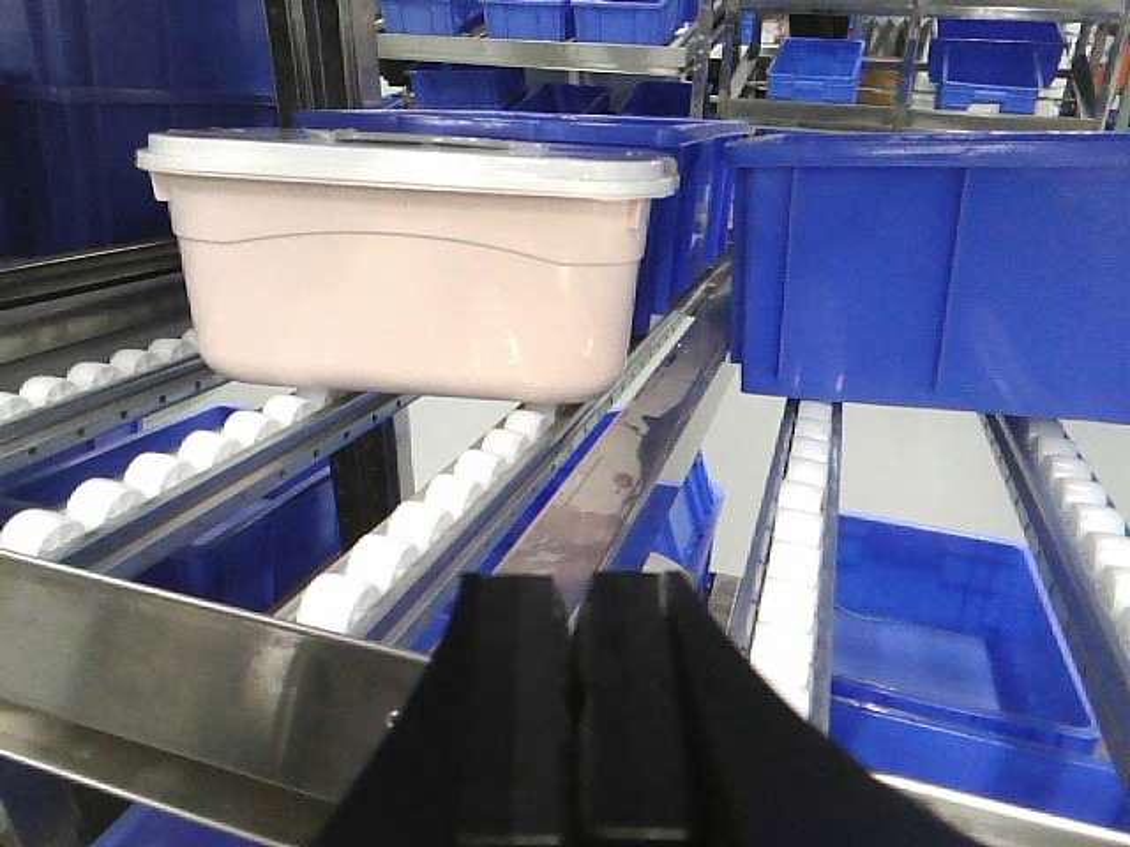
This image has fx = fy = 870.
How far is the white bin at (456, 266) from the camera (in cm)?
51.5
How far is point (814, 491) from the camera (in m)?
0.47
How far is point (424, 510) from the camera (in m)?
0.41
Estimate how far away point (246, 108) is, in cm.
95.0
